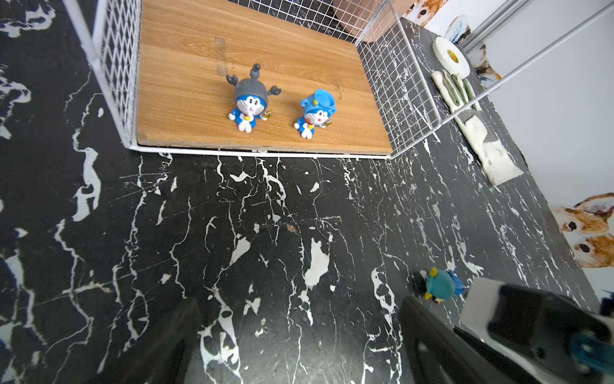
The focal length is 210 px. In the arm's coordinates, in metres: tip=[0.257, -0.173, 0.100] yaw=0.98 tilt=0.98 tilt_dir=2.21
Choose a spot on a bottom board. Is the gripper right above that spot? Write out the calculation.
Bottom board: pixel (186, 99)
Going straight down, the gripper lands at: (249, 302)
Error right in the picture ≈ -0.074 m
Error up in the picture ≈ 0.154 m
Picture right, in the arm's axes = (cos(yaw), sin(yaw)) = (cos(0.98), sin(0.98)) = (0.557, 0.830)
Picture up, in the arm's axes = (-sin(yaw), cos(yaw)) = (-0.830, 0.557)
Move = error right × picture right + error up × picture up = -0.074 × (0.557, 0.830) + 0.154 × (-0.830, 0.557) = (-0.169, 0.024) m
New position = tip + move = (0.257, -0.173) + (-0.169, 0.024) = (0.088, -0.149) m
Distance to move = √((-0.169)² + 0.024²) = 0.171 m
Lined up (within 0.02 m)? 0.171 ≥ 0.02, so no
